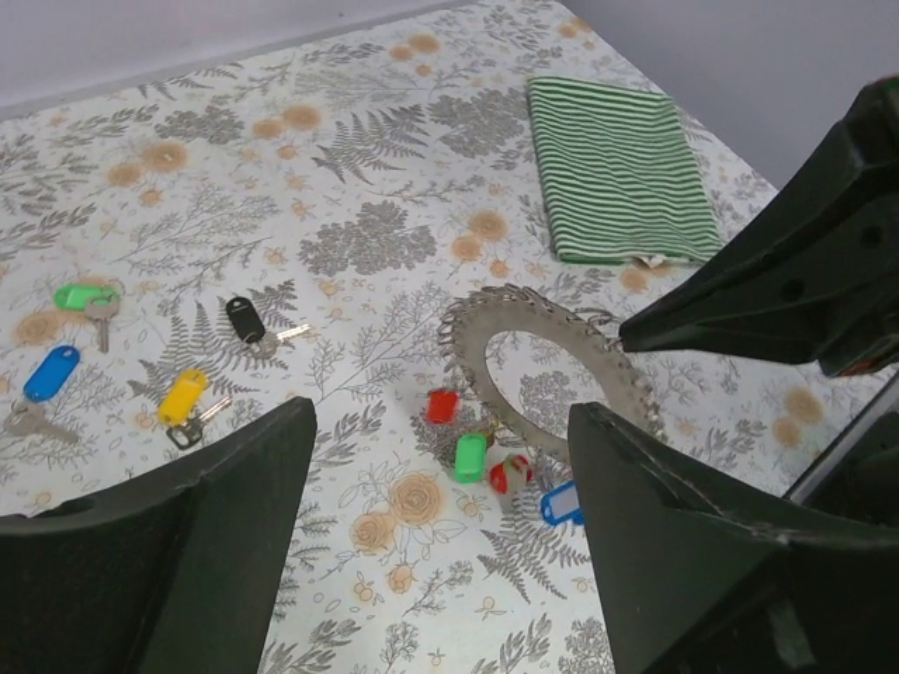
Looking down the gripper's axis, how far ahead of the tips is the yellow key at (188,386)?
6.4 inches
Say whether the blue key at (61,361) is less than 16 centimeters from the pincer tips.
no
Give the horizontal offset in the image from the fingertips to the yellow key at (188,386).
7.9 inches left
